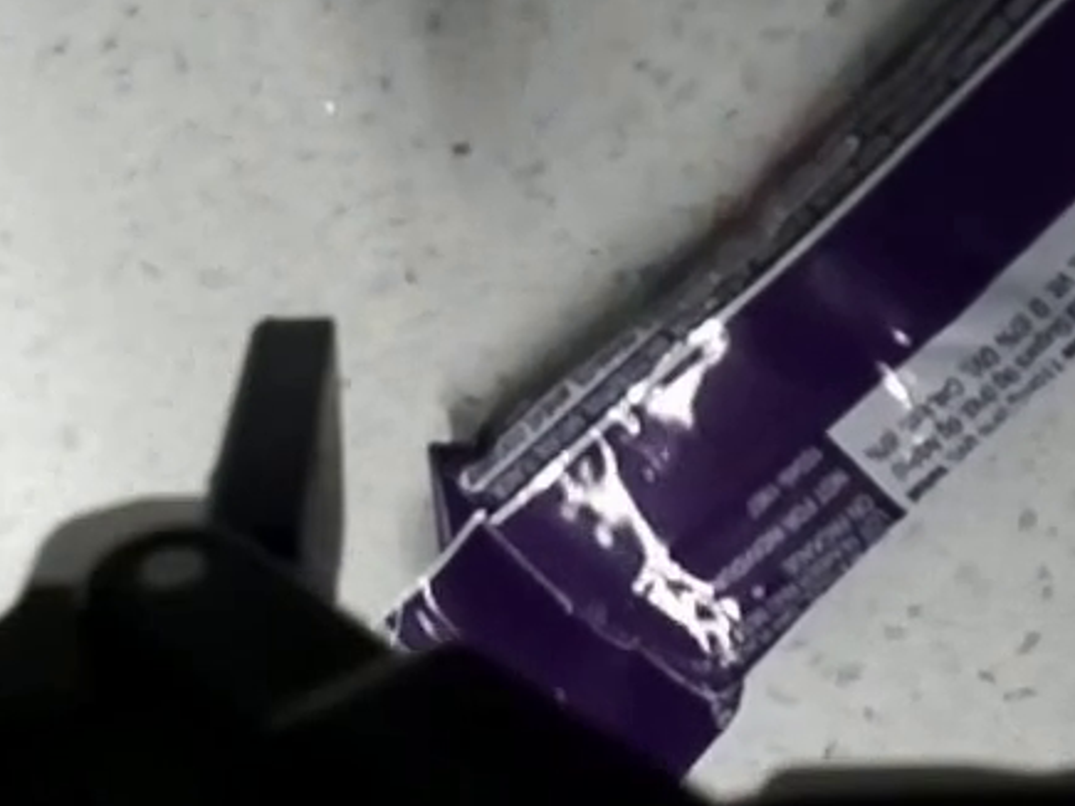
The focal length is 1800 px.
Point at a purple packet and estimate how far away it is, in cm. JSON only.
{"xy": [987, 223], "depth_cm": 18.7}
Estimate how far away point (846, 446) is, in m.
0.194
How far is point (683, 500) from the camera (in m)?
0.199
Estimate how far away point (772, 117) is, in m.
0.203
